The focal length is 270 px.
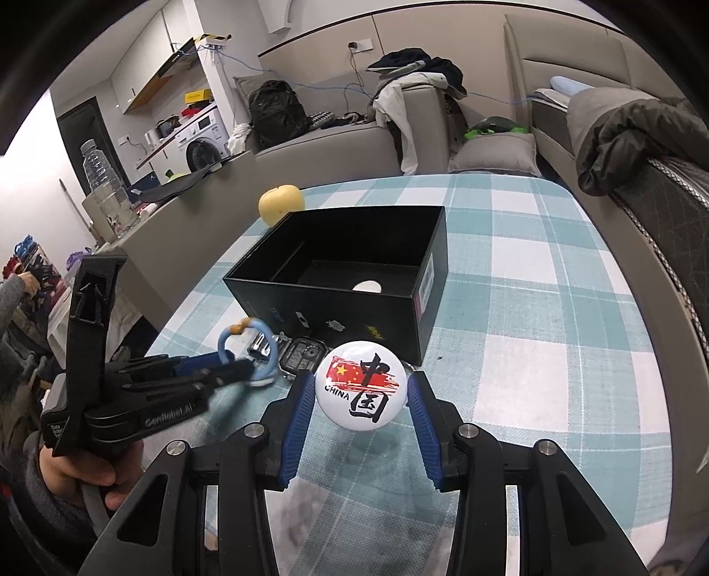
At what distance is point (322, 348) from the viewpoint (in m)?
0.218

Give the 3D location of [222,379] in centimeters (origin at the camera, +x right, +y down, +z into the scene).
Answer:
(-10.7, 5.5, 18.5)

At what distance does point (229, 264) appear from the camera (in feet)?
1.311

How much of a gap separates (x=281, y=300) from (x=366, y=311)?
0.074 metres

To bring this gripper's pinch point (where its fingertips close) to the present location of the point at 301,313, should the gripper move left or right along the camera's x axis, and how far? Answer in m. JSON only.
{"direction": "left", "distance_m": 0.049}

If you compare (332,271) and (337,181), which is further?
(337,181)

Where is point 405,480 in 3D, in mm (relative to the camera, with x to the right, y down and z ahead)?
(27, 108, 143)

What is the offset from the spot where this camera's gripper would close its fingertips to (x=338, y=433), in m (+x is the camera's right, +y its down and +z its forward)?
(-0.018, 0.052, 0.048)

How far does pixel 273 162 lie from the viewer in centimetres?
142.5

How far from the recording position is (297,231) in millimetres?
300

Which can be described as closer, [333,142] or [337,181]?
[333,142]

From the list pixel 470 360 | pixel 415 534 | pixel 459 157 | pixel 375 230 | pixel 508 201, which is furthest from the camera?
pixel 459 157

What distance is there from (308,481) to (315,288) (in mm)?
132

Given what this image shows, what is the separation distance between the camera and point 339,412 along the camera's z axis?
11.2 cm

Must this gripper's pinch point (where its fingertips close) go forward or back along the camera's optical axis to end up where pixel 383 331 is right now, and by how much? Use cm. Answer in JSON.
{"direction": "forward", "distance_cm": 5.5}

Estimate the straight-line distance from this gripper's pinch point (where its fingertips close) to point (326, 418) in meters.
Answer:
0.079

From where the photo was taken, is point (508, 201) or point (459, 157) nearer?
point (508, 201)

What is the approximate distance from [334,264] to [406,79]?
1.195 meters

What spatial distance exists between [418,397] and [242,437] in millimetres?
62

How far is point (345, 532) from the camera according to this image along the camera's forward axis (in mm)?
125

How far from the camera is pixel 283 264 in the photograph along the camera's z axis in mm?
291

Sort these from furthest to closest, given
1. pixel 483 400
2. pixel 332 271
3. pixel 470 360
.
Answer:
pixel 332 271
pixel 470 360
pixel 483 400

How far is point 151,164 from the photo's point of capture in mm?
1943

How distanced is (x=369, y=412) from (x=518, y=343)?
5.69 inches

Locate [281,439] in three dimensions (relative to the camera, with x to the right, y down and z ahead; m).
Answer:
(-0.024, 0.039, 0.072)

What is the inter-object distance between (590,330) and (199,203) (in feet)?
1.962

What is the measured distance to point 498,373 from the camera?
0.585ft
